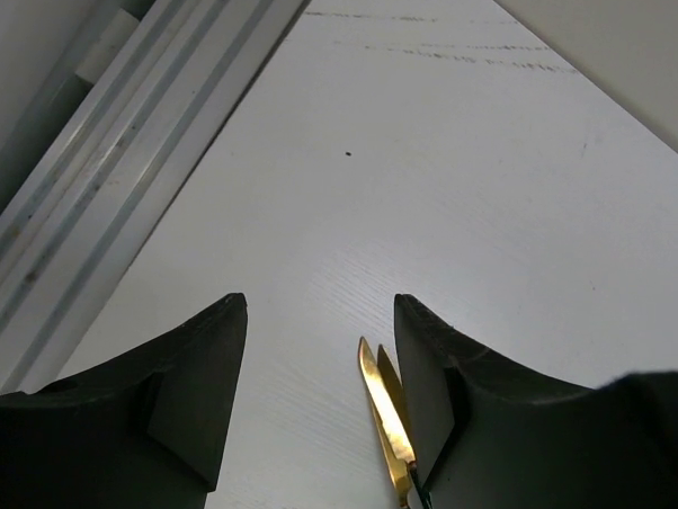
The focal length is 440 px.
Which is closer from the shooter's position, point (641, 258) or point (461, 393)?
point (461, 393)

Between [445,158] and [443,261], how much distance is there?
0.307 ft

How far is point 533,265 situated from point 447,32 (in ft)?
0.76

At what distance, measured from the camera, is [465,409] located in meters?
0.07

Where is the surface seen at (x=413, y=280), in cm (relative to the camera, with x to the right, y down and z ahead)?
(6.5, 2.3, 38.3)

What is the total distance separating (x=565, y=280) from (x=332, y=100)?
277 millimetres

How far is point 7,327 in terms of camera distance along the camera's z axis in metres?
0.32

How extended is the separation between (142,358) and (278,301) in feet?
0.87

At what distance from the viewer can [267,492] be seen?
0.34 meters

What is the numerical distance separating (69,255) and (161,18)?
0.683 ft

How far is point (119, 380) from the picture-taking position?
7.8 centimetres

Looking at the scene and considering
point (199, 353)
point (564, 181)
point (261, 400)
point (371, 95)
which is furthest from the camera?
point (564, 181)

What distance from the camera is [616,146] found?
447mm

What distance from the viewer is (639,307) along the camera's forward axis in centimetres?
44.4

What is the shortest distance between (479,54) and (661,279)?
296 mm

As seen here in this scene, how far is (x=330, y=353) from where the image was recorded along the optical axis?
1.185 ft

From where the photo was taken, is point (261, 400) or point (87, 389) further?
point (261, 400)

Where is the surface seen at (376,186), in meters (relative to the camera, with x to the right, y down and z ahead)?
(0.032, -0.058, 0.380)

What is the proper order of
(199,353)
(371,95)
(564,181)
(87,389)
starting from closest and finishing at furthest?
(87,389), (199,353), (371,95), (564,181)

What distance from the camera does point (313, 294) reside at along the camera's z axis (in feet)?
1.18

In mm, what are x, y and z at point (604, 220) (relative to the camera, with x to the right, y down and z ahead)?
(264, -34, 439)

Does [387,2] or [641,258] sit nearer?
[387,2]

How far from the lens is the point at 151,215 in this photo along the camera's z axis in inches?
13.39
